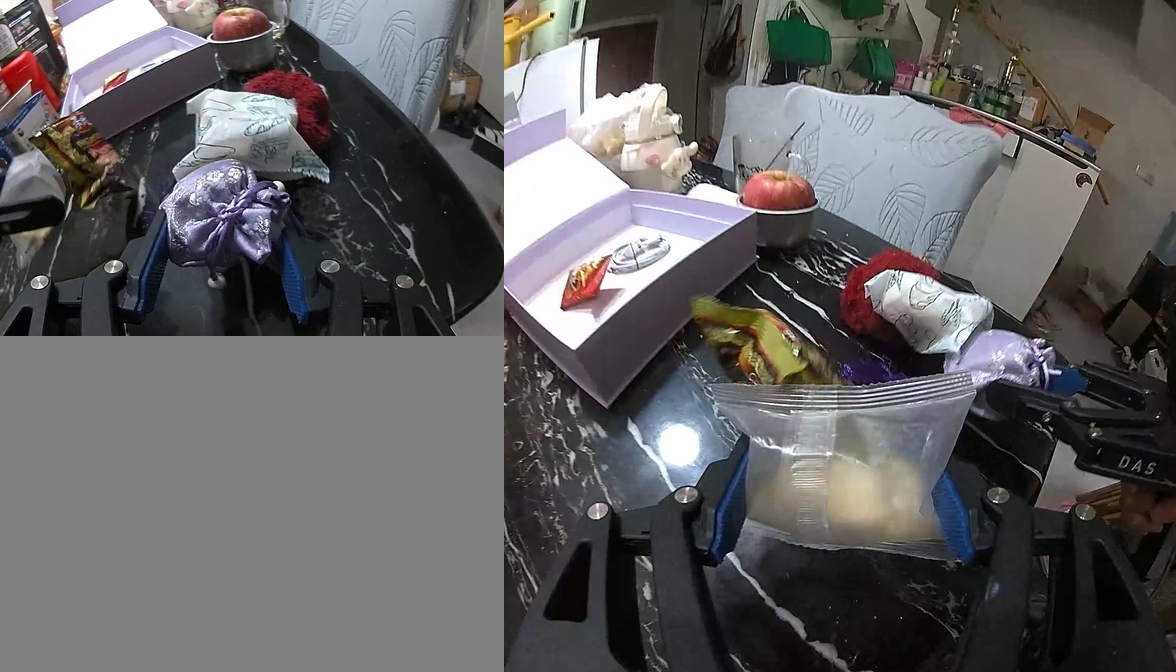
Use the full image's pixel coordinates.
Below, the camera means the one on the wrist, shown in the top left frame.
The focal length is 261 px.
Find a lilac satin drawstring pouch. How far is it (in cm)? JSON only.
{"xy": [223, 213], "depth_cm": 9.8}
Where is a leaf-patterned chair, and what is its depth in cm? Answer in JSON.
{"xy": [388, 6], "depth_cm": 32.3}
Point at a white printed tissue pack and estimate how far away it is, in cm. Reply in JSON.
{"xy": [253, 133], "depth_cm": 13.5}
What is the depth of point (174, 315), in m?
0.14
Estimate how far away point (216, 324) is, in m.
0.13
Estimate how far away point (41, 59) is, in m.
0.48
